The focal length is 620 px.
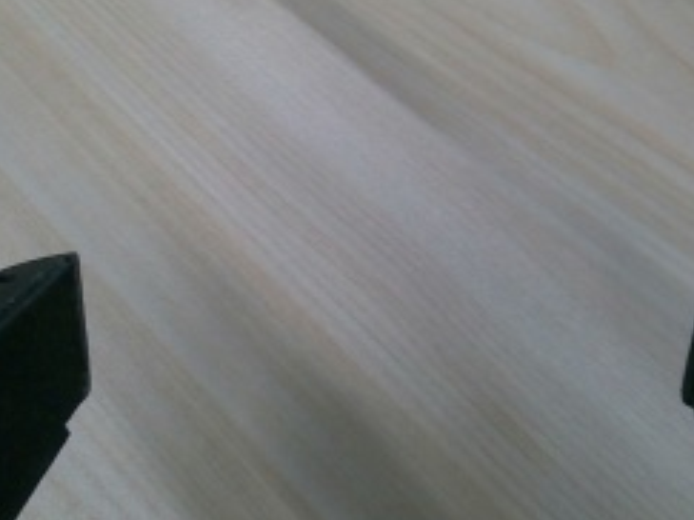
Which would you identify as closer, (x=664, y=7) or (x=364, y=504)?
(x=364, y=504)

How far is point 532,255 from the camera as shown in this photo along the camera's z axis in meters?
0.147

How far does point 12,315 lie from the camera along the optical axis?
0.231 feet

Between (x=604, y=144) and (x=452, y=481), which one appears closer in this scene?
(x=452, y=481)

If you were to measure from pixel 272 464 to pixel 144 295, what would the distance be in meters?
0.048

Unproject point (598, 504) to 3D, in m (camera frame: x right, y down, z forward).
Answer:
(0.052, 0.051, 0.133)

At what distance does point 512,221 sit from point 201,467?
0.294ft

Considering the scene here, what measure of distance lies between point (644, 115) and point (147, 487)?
147mm

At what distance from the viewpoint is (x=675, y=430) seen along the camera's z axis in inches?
5.42

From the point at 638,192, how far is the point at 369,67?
7.4cm

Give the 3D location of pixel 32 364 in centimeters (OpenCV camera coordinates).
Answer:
(-3.8, 1.3, 7.4)

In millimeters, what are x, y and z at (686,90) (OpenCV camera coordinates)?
(88, -44, 161)

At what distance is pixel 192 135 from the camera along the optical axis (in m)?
0.154

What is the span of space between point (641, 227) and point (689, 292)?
1.8cm

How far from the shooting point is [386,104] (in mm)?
157

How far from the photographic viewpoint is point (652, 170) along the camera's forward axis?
0.506 ft

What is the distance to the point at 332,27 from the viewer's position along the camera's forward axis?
164 millimetres

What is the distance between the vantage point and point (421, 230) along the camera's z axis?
148 millimetres

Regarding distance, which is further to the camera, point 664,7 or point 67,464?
point 664,7

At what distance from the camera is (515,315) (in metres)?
0.143

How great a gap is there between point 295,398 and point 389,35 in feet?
0.317
